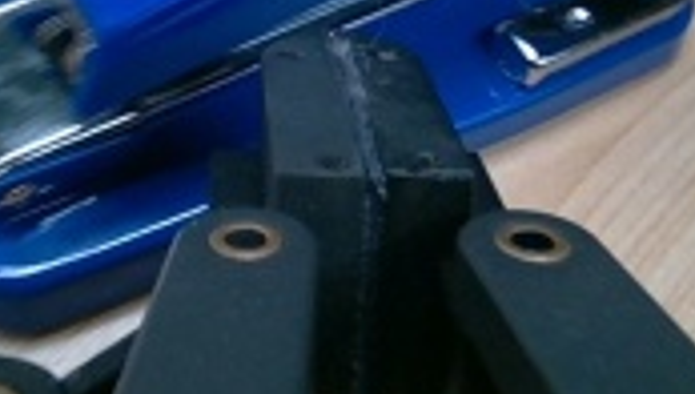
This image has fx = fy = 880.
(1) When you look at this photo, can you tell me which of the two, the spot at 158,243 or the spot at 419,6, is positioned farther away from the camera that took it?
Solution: the spot at 419,6
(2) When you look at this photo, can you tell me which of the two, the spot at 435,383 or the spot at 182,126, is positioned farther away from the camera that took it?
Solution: the spot at 182,126
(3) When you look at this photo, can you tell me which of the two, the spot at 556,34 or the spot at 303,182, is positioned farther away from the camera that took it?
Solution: the spot at 556,34
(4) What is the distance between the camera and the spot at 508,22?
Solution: 0.136 meters
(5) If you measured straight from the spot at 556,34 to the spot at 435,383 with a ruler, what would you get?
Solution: 0.077 meters
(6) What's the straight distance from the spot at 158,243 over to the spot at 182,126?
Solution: 0.015 meters
